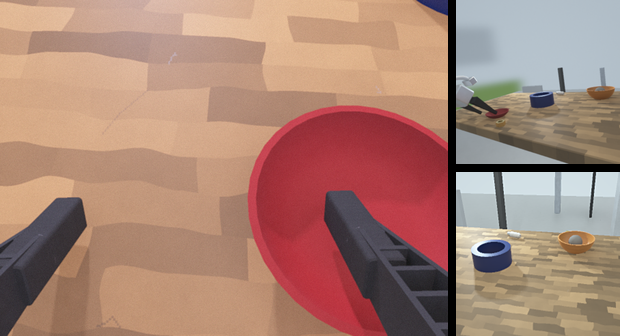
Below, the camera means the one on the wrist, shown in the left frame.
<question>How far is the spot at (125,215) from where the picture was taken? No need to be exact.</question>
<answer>Depth: 14 centimeters.</answer>
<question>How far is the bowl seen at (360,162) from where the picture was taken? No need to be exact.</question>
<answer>Depth: 15 centimeters.</answer>
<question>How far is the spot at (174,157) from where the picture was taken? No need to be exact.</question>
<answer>Depth: 16 centimeters.</answer>
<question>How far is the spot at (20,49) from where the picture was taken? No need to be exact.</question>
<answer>Depth: 18 centimeters.</answer>
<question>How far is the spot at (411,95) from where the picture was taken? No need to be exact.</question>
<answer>Depth: 18 centimeters.</answer>
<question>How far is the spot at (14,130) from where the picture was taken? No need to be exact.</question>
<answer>Depth: 16 centimeters.</answer>
